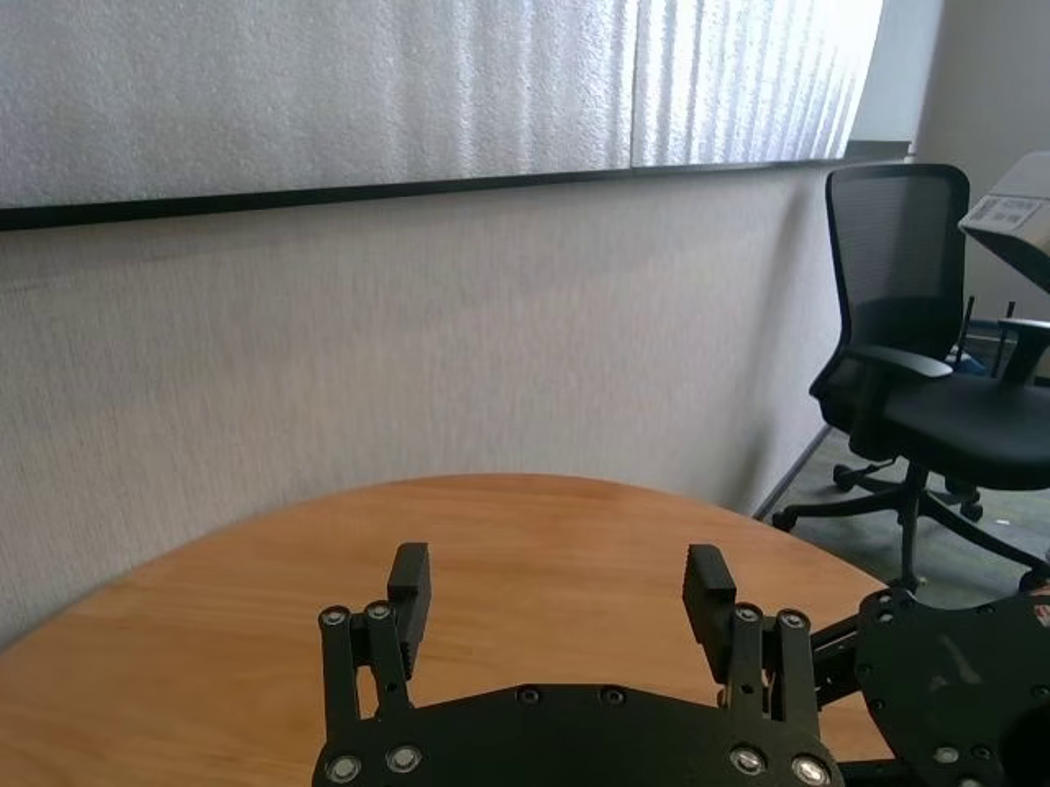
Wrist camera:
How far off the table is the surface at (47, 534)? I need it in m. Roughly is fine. 0.05
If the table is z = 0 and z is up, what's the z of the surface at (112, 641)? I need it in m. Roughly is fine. 0.00
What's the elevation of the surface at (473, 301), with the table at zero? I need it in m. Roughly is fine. 0.12
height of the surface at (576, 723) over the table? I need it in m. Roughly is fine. 0.19
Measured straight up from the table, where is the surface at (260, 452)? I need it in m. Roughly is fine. 0.05
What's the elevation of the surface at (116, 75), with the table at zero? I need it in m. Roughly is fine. 0.31
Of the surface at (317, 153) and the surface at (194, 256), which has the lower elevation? surface at (194, 256)
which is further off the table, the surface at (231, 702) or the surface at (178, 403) surface at (178, 403)
